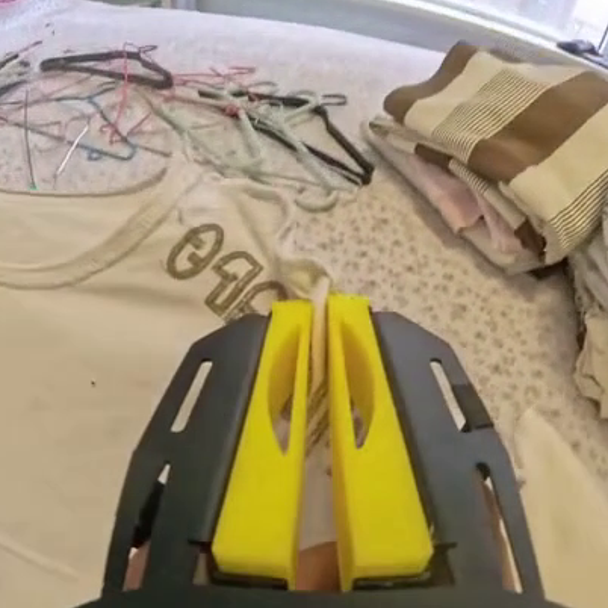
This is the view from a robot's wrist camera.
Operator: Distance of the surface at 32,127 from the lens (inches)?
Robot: 28.8in
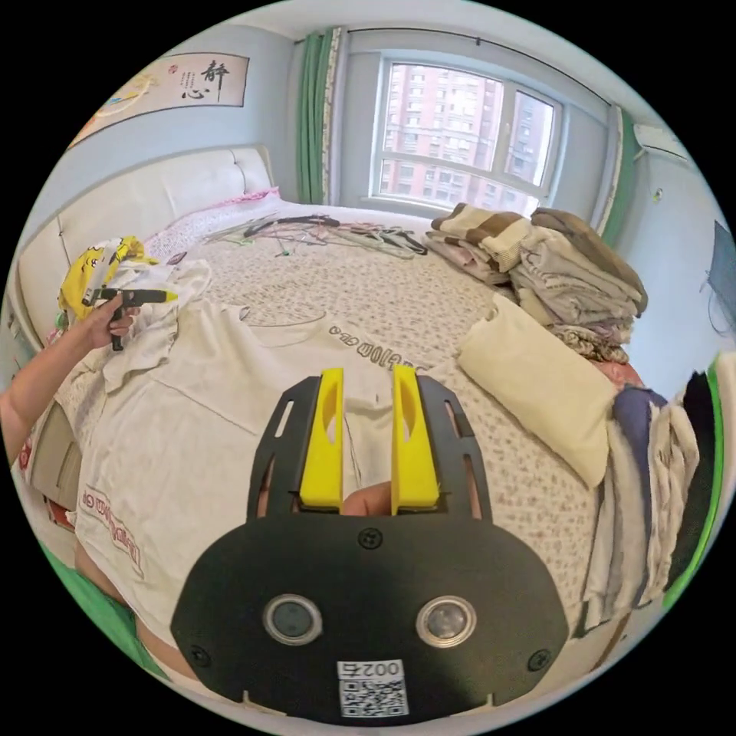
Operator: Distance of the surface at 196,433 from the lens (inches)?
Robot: 10.6in
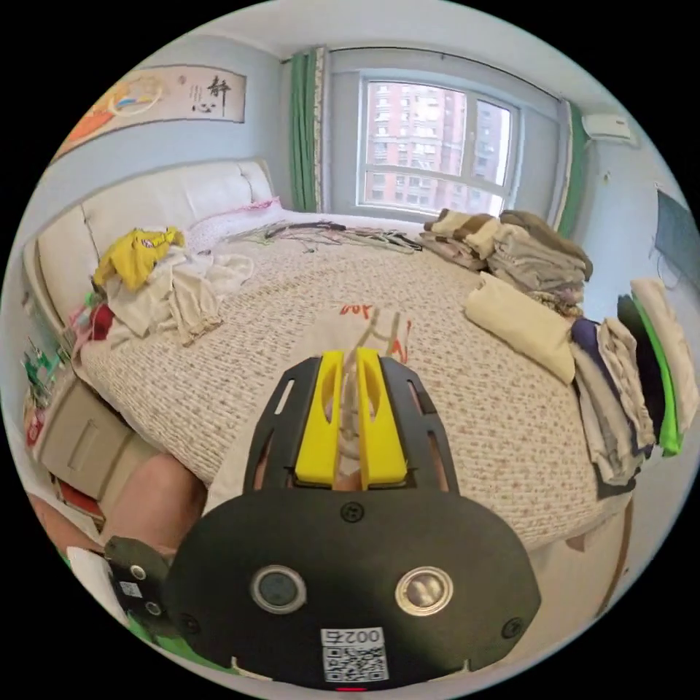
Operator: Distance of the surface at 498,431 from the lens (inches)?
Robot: 11.7in
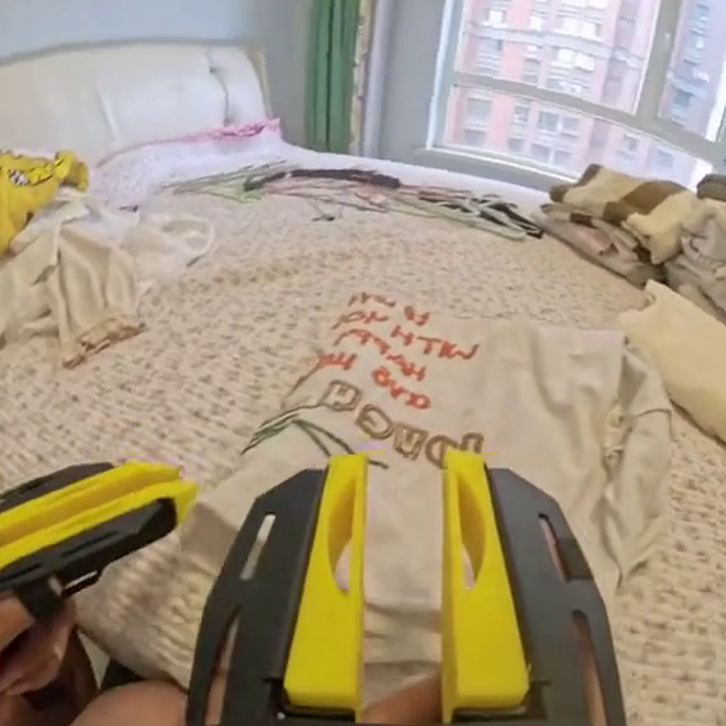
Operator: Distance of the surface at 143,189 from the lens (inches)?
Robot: 52.5in
